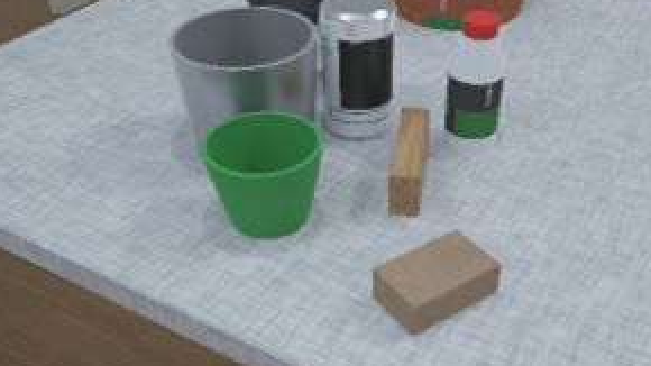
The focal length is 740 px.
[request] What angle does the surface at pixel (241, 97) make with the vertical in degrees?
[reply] about 4°
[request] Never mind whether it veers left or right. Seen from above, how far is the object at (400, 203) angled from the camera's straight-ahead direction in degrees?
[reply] about 12°
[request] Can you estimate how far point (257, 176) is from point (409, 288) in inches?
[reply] about 5 in
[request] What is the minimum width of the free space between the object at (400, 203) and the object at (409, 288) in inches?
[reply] about 2 in
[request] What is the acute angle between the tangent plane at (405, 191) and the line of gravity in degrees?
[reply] about 0°
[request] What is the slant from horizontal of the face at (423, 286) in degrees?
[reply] about 1°
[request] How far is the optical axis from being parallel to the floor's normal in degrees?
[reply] about 55°
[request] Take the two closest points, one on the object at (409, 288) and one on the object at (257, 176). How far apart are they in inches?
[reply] about 3 in
